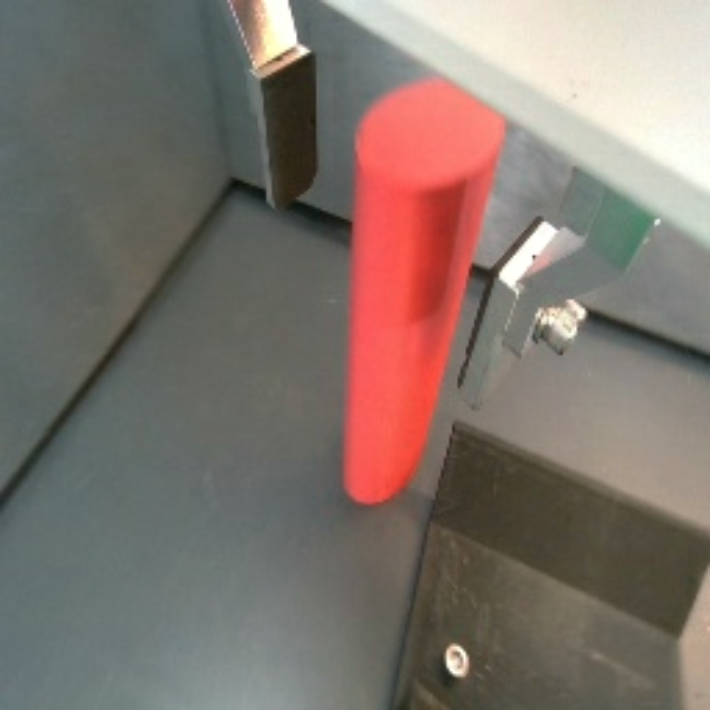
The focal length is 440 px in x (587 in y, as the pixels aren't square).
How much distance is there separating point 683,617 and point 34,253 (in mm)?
358

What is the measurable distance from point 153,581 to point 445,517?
0.145 metres

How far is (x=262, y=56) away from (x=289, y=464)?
16.2cm

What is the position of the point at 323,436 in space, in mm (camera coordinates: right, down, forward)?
(-14, 34, 251)

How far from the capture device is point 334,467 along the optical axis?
9.53 inches

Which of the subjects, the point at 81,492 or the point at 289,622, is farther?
the point at 81,492

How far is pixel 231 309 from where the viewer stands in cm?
29.5

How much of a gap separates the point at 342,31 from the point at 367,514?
0.261 m

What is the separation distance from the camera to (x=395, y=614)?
207 millimetres

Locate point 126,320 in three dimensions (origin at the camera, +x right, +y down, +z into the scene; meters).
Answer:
(-0.141, -0.018, 0.277)

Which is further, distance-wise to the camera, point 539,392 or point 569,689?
point 539,392

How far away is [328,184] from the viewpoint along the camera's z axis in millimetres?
332

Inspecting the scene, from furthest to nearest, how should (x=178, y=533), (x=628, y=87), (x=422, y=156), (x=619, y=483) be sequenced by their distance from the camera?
(x=619, y=483)
(x=178, y=533)
(x=422, y=156)
(x=628, y=87)

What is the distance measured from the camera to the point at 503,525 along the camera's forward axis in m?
0.213

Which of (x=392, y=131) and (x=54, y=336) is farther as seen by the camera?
(x=54, y=336)

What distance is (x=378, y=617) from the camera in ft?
0.675

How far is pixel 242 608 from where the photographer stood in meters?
0.205

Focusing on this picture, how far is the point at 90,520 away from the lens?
22.3cm

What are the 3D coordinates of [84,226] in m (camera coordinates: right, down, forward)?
(-0.160, -0.061, 0.264)

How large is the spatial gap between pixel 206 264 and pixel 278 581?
0.181 meters

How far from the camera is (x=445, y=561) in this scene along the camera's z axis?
0.212 meters

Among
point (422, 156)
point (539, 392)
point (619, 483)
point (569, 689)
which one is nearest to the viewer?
point (422, 156)

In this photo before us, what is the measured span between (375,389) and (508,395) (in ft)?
0.434
